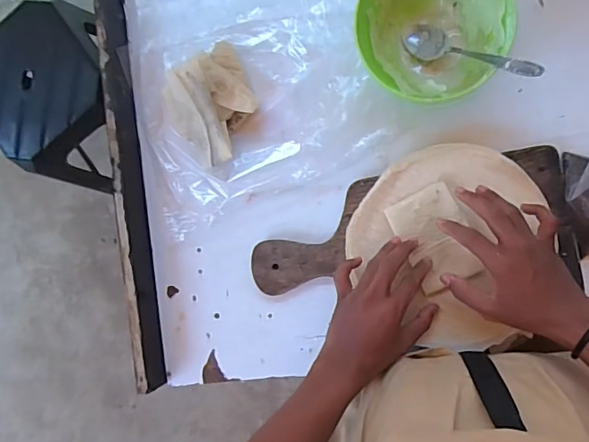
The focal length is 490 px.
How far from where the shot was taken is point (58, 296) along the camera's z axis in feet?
4.81

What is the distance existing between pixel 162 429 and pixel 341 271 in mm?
1165

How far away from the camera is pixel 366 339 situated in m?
0.46

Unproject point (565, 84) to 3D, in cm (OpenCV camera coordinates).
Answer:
(28.8, -14.5, 50.3)

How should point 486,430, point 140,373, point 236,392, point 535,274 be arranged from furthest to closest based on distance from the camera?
point 236,392, point 140,373, point 535,274, point 486,430

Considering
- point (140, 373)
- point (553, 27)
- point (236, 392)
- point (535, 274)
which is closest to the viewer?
point (535, 274)

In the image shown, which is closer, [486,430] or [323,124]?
[486,430]

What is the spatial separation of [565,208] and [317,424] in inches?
12.70

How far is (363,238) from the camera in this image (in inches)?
21.17

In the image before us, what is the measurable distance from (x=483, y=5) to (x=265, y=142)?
10.83 inches

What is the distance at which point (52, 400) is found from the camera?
1.46 m

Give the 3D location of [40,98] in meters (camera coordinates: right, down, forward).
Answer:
(-0.501, -0.242, 1.001)

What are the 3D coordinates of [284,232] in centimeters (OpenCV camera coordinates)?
(-1.1, 1.3, 58.2)

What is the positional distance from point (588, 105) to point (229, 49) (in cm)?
40.0

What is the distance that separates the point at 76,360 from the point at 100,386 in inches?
4.14

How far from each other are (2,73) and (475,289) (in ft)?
3.17

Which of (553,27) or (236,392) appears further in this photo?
(236,392)

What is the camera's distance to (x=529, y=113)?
1.686 feet

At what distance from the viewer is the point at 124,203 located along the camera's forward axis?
581 millimetres

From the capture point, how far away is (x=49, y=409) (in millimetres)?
1447

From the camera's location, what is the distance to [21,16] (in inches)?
38.15

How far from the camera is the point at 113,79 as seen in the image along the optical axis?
589 millimetres

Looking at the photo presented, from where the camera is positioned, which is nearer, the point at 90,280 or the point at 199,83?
the point at 199,83
